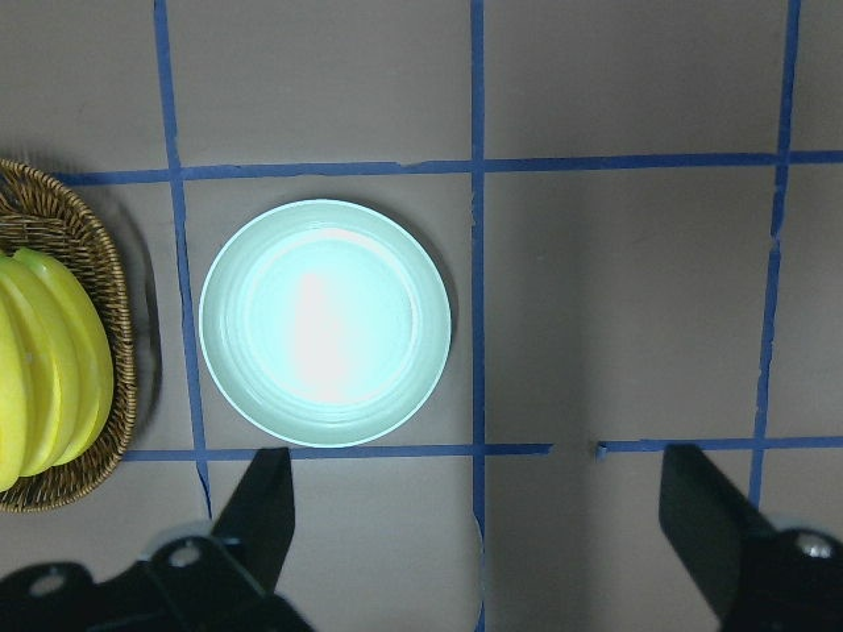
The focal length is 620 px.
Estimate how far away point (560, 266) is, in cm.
49.7
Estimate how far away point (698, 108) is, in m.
0.474
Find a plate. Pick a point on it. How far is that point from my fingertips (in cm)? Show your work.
Where the fingertips would meet: at (476, 463), depth ≈ 15.9 cm
Plate: at (326, 312), depth ≈ 49.7 cm
Ahead = object depth − fingertip depth = 49.7 − 15.9 = 33.8 cm
Right of the fingertips ≈ -9.7 cm
Down from the fingertips ≈ -3.9 cm
Straight-line distance = √(ahead² + right² + down²) = √(33.8² + (-9.7)² + (-3.9)²) = 35.4 cm
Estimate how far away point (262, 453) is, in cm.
14.0
